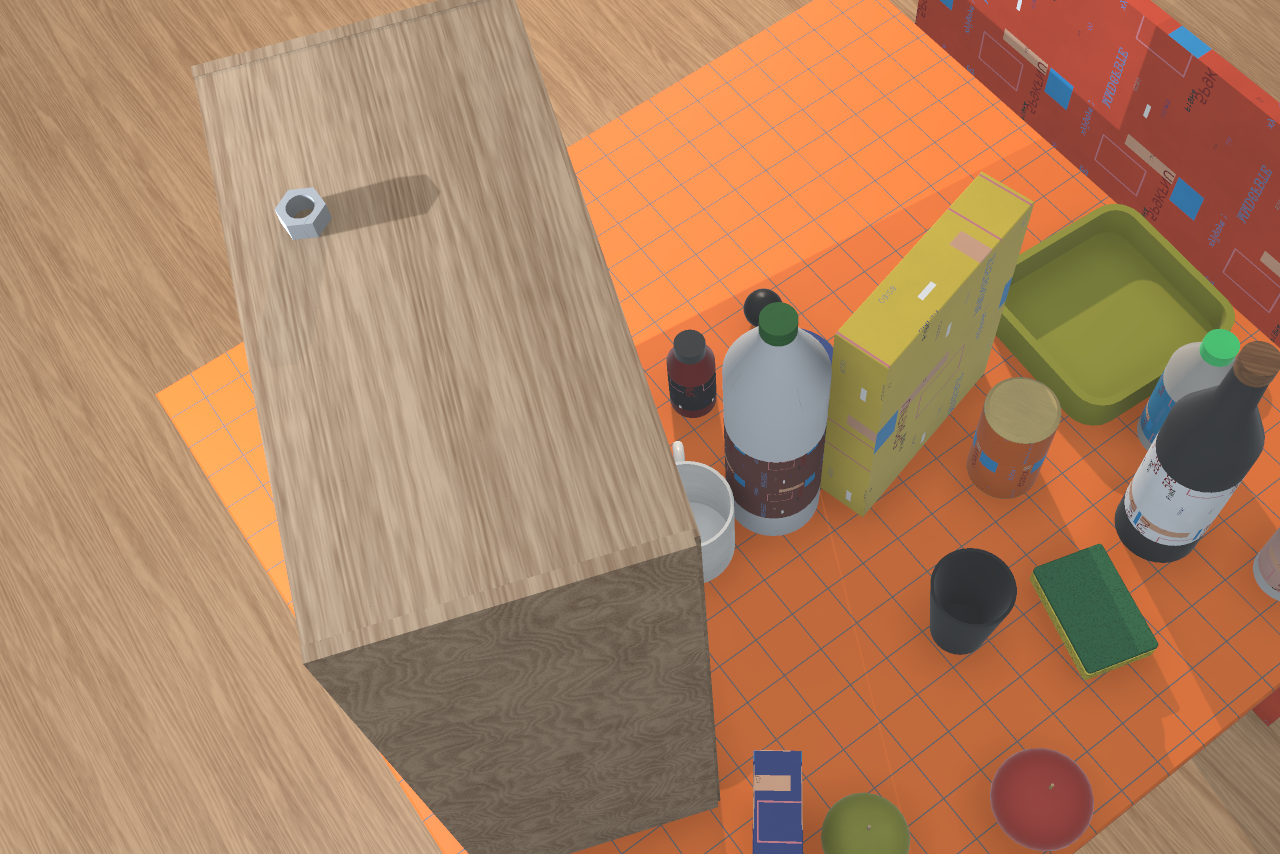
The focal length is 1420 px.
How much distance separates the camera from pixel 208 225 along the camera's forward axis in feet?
8.66

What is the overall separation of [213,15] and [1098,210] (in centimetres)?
207.7

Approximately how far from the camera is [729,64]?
5.237ft

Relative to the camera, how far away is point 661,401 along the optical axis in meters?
1.40

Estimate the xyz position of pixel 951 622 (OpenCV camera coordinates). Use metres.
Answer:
(0.259, 0.162, 1.175)

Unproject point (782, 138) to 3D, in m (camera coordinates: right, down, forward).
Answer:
(0.155, -0.314, 1.542)

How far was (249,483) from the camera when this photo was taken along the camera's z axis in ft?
4.55

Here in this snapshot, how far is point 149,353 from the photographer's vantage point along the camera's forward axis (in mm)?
2514

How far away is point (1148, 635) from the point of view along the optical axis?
1.23 metres

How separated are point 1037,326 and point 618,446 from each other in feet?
2.60

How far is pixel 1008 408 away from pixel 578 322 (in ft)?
1.91

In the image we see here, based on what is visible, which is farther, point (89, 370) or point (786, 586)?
point (89, 370)

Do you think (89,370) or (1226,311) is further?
(89,370)

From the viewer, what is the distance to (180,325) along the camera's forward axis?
8.326 ft

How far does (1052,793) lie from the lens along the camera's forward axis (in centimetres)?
112.3

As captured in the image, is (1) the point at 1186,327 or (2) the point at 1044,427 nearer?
(2) the point at 1044,427

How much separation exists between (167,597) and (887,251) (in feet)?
4.57
